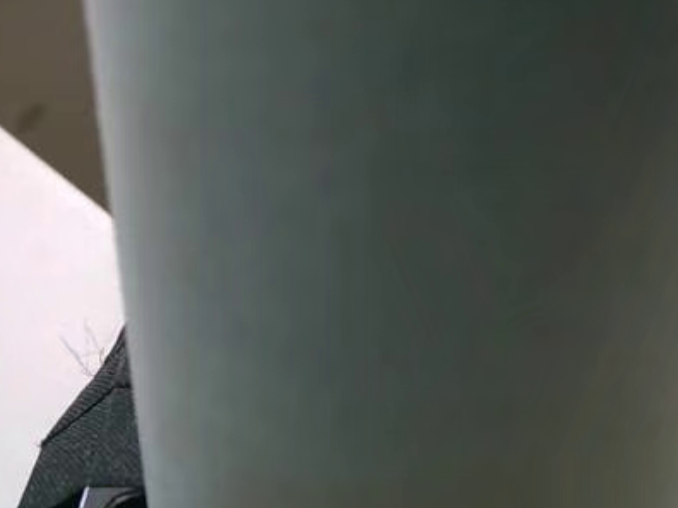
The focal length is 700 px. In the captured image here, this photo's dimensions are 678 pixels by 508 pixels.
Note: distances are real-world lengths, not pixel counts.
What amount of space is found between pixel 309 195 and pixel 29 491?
41 millimetres

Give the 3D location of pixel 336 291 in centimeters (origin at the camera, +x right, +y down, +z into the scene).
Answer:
(0.0, 0.3, 5.1)

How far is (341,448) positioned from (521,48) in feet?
0.111

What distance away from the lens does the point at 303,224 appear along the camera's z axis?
0.049m

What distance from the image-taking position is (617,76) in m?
0.046

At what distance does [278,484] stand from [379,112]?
0.033 m

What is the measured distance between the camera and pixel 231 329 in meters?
0.055

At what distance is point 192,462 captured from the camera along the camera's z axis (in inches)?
2.45

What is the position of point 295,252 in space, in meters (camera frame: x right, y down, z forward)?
(-0.003, 0.000, 0.050)

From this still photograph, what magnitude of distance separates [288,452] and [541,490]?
0.021 metres

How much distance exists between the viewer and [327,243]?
0.050 meters

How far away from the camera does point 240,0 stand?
45mm

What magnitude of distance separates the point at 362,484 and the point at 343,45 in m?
0.036

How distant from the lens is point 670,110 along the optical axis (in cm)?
4.7

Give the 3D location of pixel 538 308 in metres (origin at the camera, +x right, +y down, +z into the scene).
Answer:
(0.014, 0.004, 0.051)

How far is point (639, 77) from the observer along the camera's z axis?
0.150 ft

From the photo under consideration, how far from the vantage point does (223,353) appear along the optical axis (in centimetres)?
5.6
